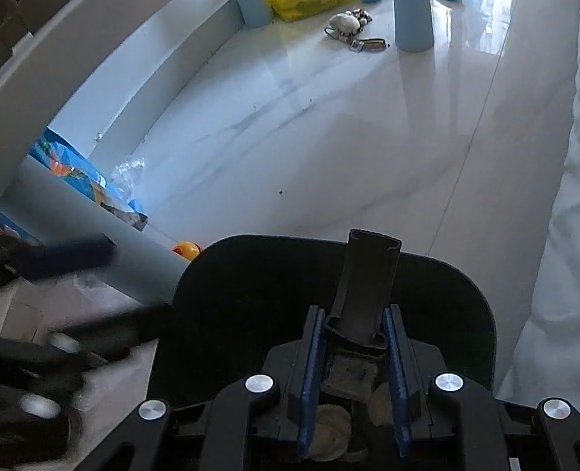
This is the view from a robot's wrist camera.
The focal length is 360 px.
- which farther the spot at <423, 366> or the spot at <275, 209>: the spot at <275, 209>
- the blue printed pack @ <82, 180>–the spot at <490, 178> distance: 0.686m
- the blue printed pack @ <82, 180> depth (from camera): 0.546m
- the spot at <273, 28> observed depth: 0.836m
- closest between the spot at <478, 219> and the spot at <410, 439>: the spot at <410, 439>
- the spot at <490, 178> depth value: 0.493m
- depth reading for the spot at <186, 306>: 0.256m
